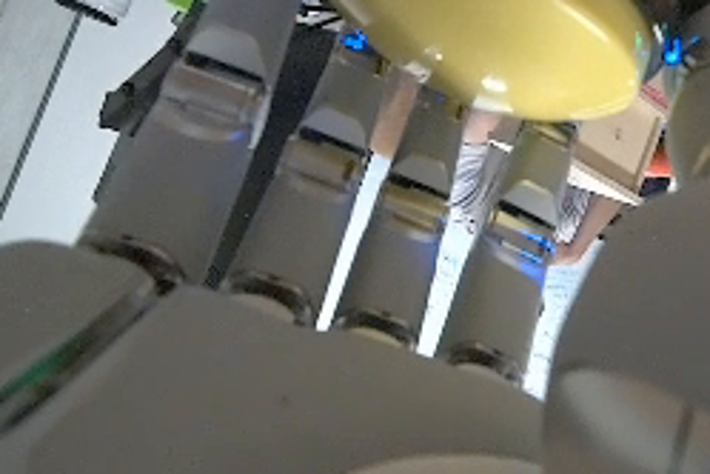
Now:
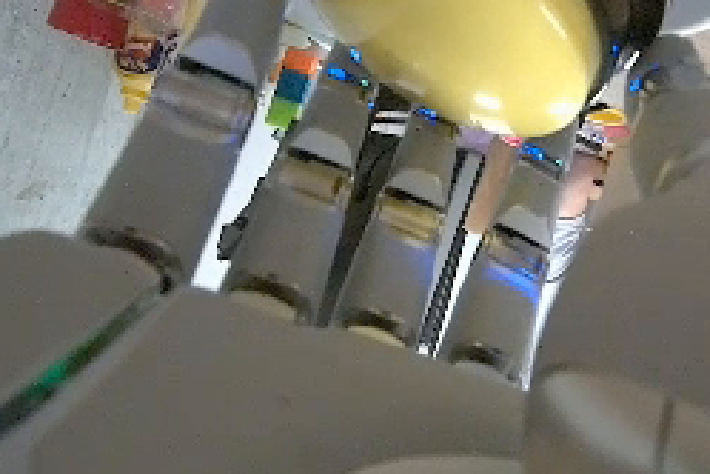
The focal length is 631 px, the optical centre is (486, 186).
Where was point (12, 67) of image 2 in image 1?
out of view
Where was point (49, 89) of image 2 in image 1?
out of view
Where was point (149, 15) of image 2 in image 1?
out of view
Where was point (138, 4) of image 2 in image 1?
out of view
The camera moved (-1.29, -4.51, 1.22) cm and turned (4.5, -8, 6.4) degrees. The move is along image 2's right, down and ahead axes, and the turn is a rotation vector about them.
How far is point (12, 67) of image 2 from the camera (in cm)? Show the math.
Match in image 1: out of view, so can't triangulate
Depth by eye: about 70.4 cm
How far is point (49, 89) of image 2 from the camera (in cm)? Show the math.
Match in image 1: out of view, so can't triangulate
Depth by eye: about 82.6 cm
